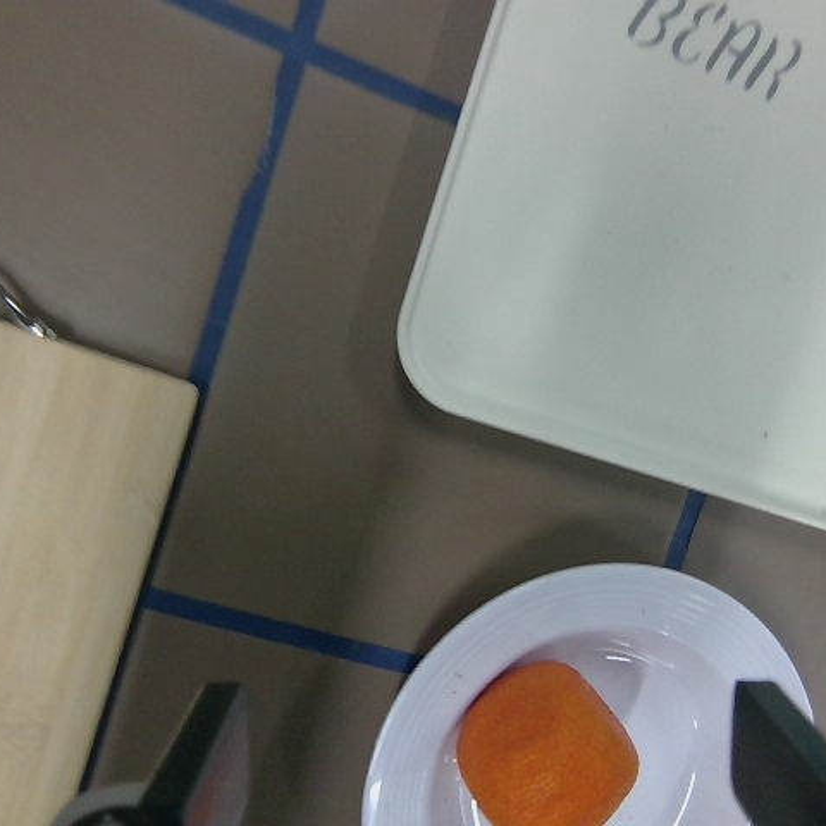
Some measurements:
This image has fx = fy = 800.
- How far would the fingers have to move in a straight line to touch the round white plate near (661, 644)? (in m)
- 0.239 metres
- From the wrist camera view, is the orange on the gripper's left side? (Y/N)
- N
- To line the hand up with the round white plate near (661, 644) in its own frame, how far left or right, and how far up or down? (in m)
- right 0.099 metres, then down 0.073 metres
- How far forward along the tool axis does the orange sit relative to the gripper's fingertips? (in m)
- 0.153 metres
